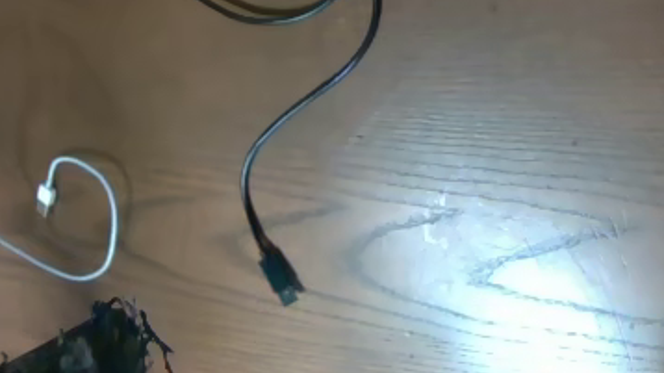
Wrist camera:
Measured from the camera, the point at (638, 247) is 35cm away.
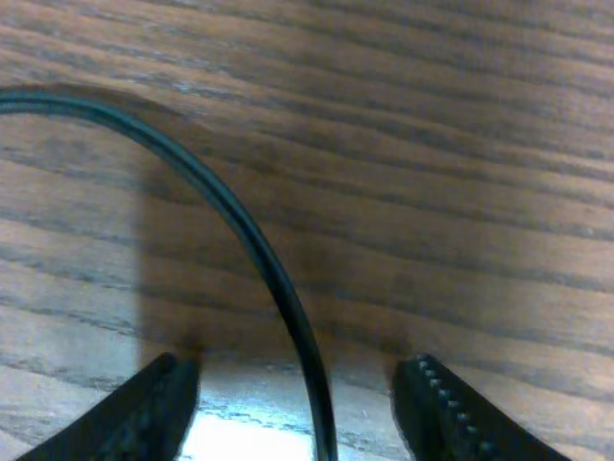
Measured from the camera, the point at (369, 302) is 10cm away.
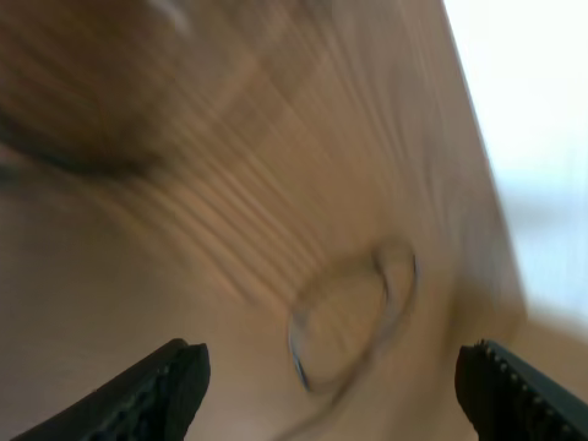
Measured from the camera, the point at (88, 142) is 22cm away.
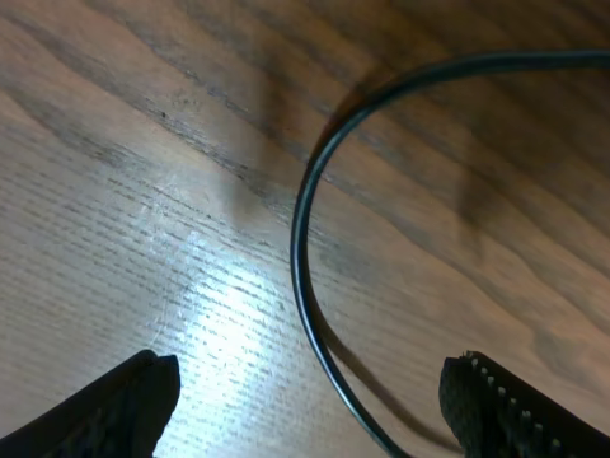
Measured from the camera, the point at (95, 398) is 7cm away.
